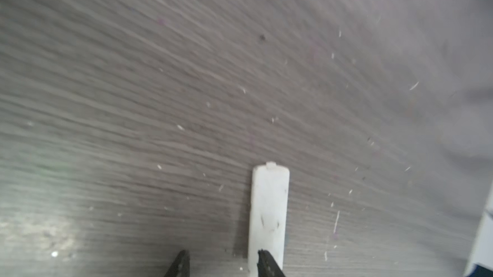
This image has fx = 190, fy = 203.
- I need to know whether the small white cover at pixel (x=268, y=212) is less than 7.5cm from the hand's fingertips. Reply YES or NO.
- YES
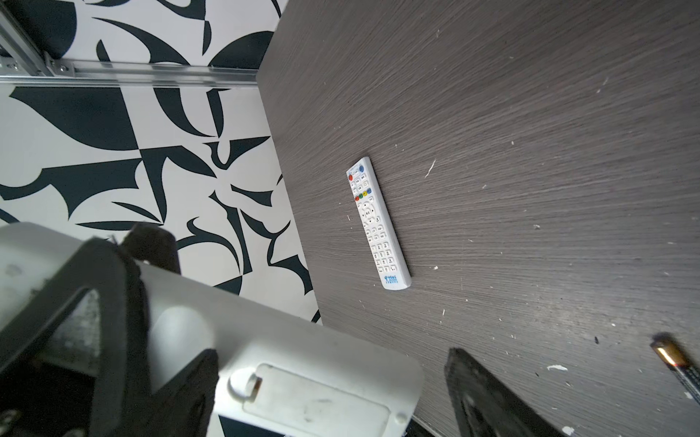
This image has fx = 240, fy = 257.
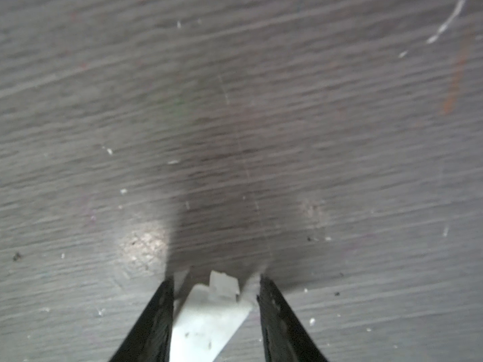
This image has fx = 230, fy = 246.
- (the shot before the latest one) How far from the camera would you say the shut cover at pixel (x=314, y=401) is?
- 10cm
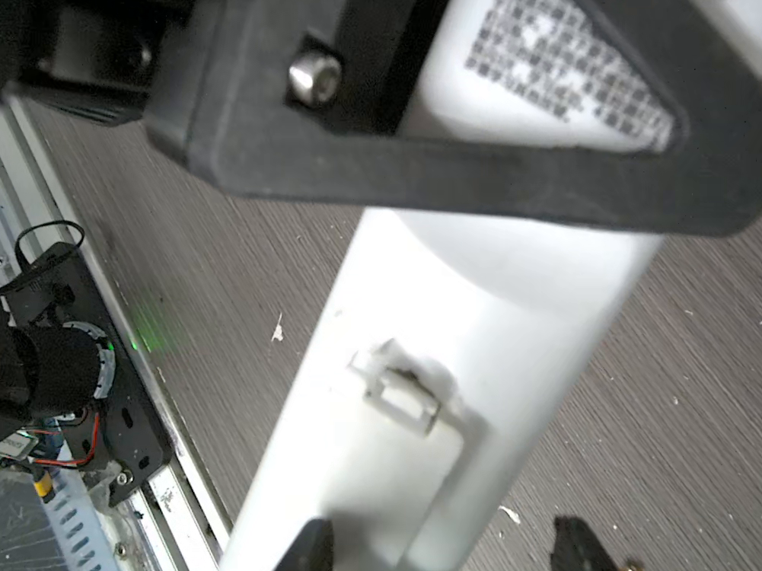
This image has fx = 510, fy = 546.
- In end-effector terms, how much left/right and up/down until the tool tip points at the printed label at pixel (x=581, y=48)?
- right: 2cm; up: 8cm
